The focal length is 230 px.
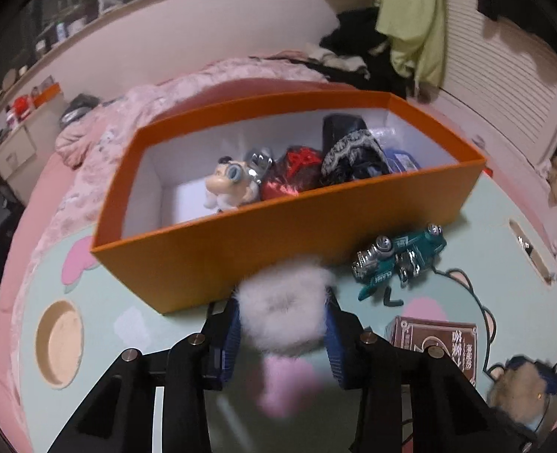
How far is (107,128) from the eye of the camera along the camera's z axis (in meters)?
0.468

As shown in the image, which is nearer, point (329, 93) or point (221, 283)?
point (221, 283)

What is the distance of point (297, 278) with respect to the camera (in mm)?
107

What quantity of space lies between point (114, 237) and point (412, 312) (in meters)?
0.169

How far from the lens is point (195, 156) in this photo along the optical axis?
178 millimetres

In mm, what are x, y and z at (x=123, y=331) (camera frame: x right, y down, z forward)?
(-102, 67, 113)

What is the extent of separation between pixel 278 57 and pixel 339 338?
1.274 metres

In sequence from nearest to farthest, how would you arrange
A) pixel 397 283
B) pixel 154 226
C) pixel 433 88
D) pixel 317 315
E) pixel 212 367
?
pixel 212 367 → pixel 317 315 → pixel 397 283 → pixel 154 226 → pixel 433 88

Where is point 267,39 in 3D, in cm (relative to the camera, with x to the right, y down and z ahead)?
(-6.0, -97.6, 89.5)

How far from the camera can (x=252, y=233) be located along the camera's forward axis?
87 mm

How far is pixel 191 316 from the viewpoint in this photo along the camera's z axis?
0.122 metres

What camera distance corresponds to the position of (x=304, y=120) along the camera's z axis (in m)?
0.187

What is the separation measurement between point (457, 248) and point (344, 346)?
13.7 cm

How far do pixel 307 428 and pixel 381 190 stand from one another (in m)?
0.120

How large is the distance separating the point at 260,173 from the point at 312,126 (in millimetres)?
76

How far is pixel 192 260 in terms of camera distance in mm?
89

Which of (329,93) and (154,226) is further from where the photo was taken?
(329,93)

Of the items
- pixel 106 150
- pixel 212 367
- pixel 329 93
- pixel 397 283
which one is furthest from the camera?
pixel 106 150

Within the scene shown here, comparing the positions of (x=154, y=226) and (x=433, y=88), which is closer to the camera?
(x=154, y=226)

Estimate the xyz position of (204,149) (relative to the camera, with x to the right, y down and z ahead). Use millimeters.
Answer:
(-62, -65, 177)

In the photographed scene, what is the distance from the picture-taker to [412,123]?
0.168m

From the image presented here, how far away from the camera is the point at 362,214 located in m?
0.100

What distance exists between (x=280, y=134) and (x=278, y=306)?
14.8 cm
